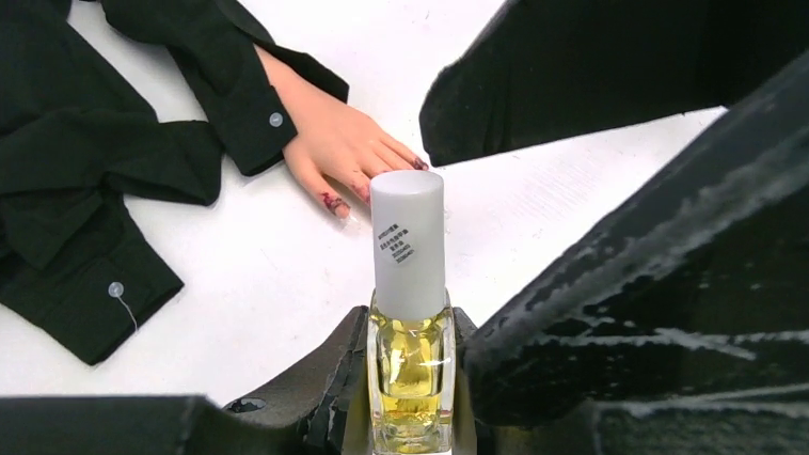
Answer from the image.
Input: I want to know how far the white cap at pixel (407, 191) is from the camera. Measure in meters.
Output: 0.095 meters
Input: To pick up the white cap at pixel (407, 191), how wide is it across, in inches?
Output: 0.6 inches
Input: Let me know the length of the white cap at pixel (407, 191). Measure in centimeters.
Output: 3.3 centimeters
